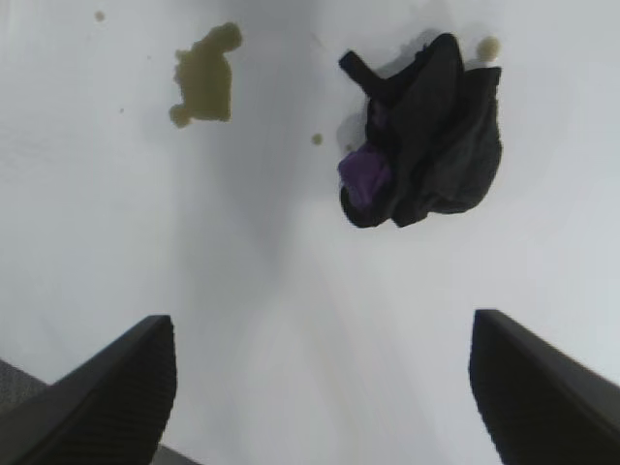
Q: Measure the straight-line distance from the surface at column 444, row 315 to the surface at column 379, row 316. Use centimetres.
A: 3.8
Q: Say whether the surface at column 78, row 241 is located less than 20 centimeters from the camera that shot this. True or false?
A: false
Q: Depth estimate for the surface at column 374, row 274, please. Use centimetres.
A: 29.8
